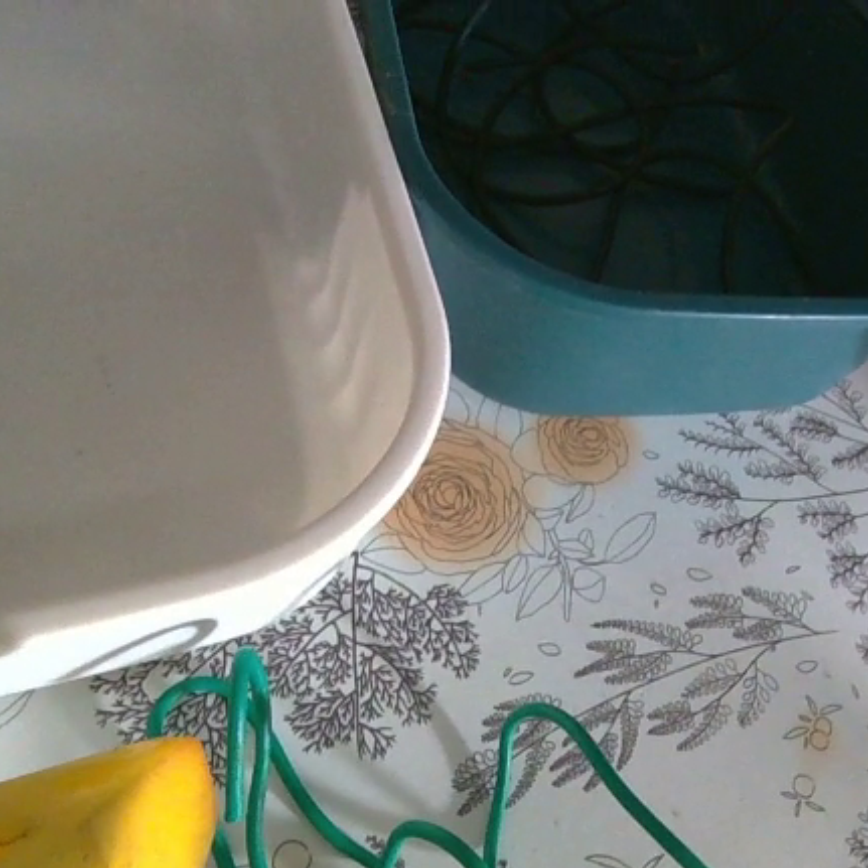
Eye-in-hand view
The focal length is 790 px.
Q: If each half of the frame held a separate inventory, which half's inventory, left or right, would be missing the bin at [687, 353]?
A: left
Q: If someone looks at this photo as it is, which side, right or left, should they search for the bin at [687, 353]?
A: right
